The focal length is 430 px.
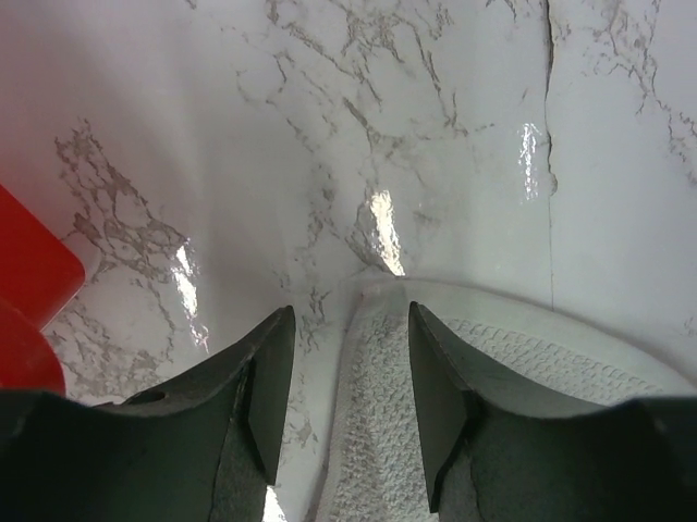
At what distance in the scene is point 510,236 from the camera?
162mm

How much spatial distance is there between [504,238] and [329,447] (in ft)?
0.36

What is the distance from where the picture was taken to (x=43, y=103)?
0.12 m

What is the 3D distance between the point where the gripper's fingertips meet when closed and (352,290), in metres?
0.01

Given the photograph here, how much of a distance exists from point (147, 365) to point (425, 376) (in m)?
0.10

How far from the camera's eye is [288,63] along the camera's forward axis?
0.424ft

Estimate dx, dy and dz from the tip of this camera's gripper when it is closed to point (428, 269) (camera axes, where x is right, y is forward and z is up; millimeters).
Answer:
(29, 10, 16)

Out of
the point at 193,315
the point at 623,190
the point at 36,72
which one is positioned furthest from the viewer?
the point at 623,190

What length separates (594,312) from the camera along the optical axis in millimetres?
181

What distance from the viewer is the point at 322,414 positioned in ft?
0.55

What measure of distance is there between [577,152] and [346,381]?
12.3cm

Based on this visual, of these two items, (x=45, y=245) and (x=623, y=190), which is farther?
(x=623, y=190)

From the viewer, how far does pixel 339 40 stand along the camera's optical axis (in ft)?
0.43

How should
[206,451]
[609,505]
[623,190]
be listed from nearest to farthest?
[609,505]
[206,451]
[623,190]

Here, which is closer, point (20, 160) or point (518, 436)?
point (518, 436)

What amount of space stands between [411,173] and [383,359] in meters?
0.07

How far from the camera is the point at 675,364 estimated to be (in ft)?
0.66

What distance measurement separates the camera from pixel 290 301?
151 millimetres

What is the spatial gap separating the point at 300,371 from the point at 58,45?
126 mm

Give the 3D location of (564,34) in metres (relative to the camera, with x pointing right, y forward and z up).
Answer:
(0.072, 0.144, 0.078)

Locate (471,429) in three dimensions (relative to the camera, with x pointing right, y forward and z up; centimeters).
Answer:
(1.9, 6.9, -2.7)

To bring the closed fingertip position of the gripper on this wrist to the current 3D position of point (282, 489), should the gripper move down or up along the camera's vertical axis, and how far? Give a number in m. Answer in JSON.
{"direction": "down", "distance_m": 0.075}

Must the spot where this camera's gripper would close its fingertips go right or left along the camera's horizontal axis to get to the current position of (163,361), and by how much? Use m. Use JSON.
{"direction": "left", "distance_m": 0.065}

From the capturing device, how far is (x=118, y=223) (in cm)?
13.2

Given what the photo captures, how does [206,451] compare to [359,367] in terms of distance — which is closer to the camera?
[206,451]

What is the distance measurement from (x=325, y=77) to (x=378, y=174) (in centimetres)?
3.5

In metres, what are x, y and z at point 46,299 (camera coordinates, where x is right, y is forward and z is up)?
(-0.077, 0.106, -0.009)
